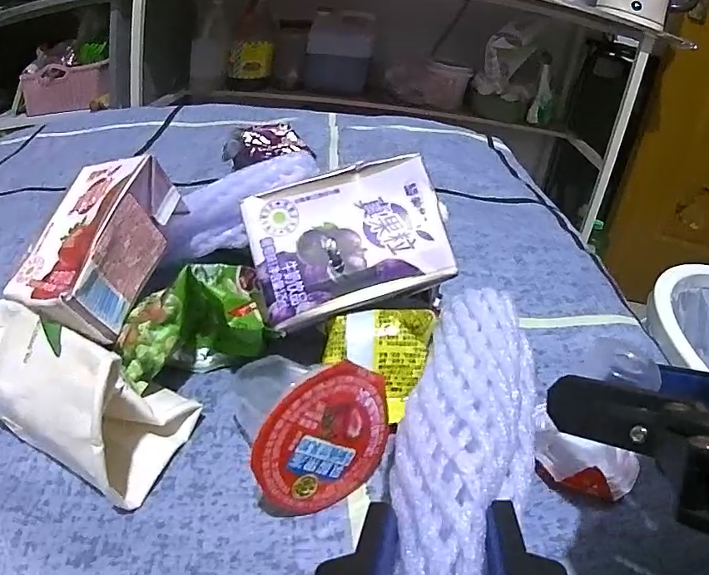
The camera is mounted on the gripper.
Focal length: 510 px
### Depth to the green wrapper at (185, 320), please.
The camera is 171 mm from the green wrapper at (185, 320).

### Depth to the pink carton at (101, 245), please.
The camera is 175 mm from the pink carton at (101, 245).

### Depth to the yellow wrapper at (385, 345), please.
The camera is 176 mm from the yellow wrapper at (385, 345).

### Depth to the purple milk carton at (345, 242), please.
The camera is 187 mm from the purple milk carton at (345, 242).

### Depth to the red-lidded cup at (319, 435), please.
The camera is 133 mm from the red-lidded cup at (319, 435).

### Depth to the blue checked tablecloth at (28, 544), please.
The camera is 118 mm from the blue checked tablecloth at (28, 544).

